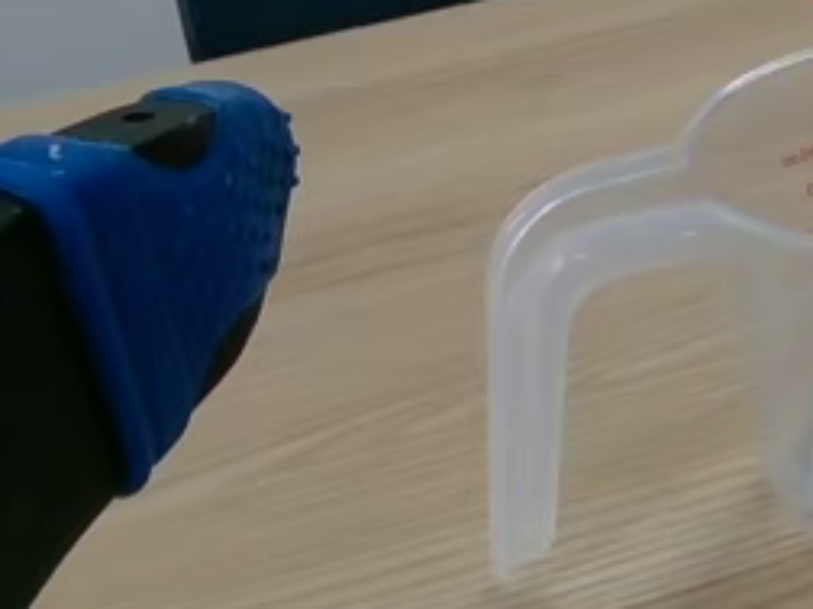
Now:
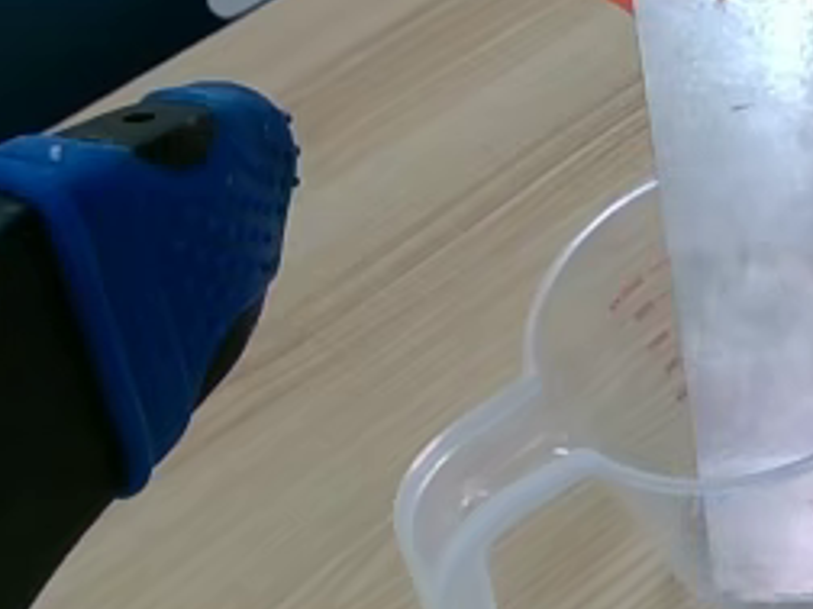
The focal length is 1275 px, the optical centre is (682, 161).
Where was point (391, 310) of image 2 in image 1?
hidden
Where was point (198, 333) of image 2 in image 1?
on the gripper
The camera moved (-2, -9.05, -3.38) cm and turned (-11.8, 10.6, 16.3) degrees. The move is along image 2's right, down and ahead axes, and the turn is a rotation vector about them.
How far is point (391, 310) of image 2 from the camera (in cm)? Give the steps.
Match in image 1: hidden, so can't triangulate
Depth ~ 42.0 cm
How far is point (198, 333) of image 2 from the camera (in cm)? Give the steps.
Match in image 1: it moves with the camera, so can't triangulate
Depth ~ 10.4 cm
